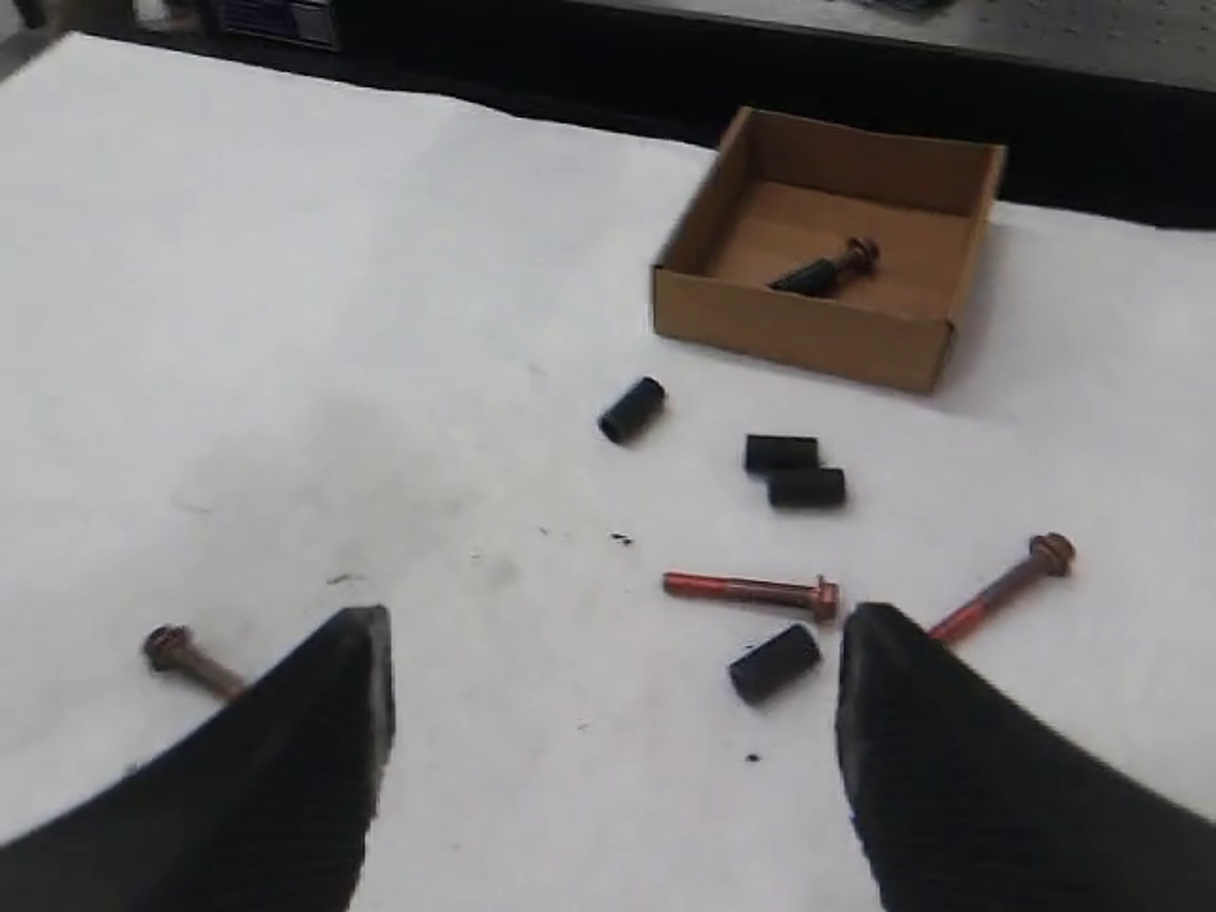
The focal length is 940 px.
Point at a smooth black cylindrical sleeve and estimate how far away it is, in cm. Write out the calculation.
Location: (791, 654)
Endpoints: (735, 689), (812, 640)
Apparent span = √((812 - 735)² + (689 - 640)²) = 91 px
Real span ≈ 3.7 cm
Depth = focal length · real span / apparent span = 940 · 3.7 / 91 = 38.2 cm
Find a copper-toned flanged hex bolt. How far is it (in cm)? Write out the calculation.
Location: (821, 599)
Endpoints: (674, 595), (838, 599)
Apparent span = √((838 - 674)² + (599 - 595)²) = 164 px
Real span ≈ 6.8 cm
Depth = focal length · real span / apparent span = 940 · 6.8 / 164 = 39.0 cm
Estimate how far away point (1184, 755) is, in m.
0.356
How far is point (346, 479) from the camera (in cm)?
45.3
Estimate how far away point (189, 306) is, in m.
0.534
